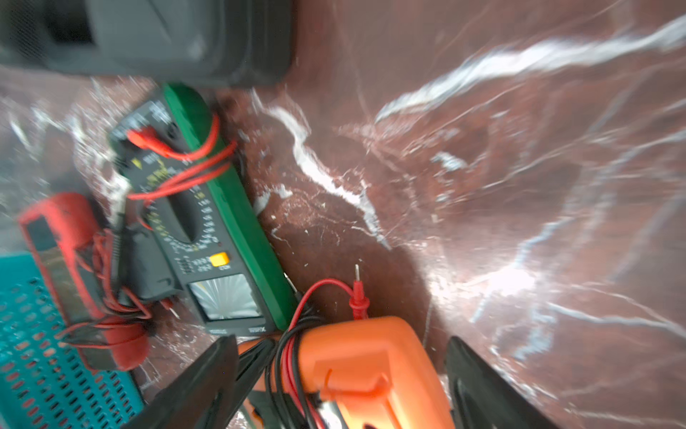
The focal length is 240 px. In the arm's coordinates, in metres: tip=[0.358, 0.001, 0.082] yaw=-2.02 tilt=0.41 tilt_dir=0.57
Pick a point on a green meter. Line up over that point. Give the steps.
Green meter: at (208, 208)
Where the gripper would land: (376, 266)
Offset right in the picture ≈ -0.103 m
Offset up in the picture ≈ 0.035 m
Picture right, in the arm's axes = (cos(yaw), sin(yaw)) = (cos(-2.02), sin(-2.02)) = (-0.434, -0.901)
Picture up, in the arm's axes = (-sin(yaw), cos(yaw)) = (0.901, -0.434)
Move = offset right × picture right + offset up × picture up = -0.103 × (-0.434, -0.901) + 0.035 × (0.901, -0.434) = (0.076, 0.078) m
New position = tip + move = (0.358, 0.001) + (0.076, 0.078) = (0.434, 0.079) m
Length of the move = √(0.076² + 0.078²) = 0.109 m
Lined up before the move (within 0.02 m)? 0.109 ≥ 0.02, so no
